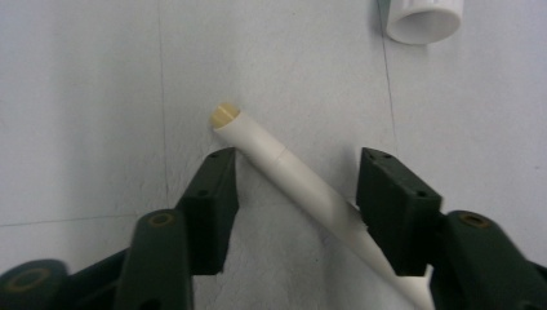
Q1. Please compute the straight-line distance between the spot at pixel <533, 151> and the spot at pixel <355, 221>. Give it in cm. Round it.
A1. 9 cm

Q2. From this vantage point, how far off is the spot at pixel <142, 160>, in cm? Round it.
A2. 11 cm

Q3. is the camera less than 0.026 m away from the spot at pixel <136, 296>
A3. nope

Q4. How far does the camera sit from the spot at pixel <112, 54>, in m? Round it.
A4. 0.11 m

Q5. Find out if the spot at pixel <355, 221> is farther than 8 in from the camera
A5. nope

